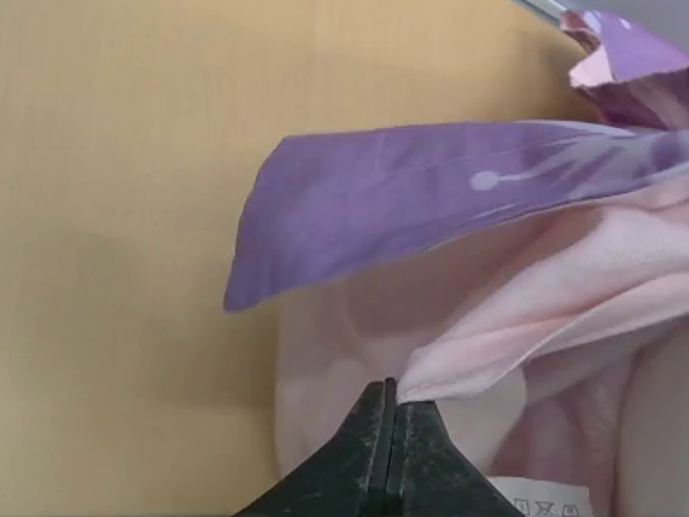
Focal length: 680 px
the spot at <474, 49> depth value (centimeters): 53.6
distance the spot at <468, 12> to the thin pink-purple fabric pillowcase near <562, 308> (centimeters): 44.4
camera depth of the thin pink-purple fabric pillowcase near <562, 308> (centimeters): 15.6
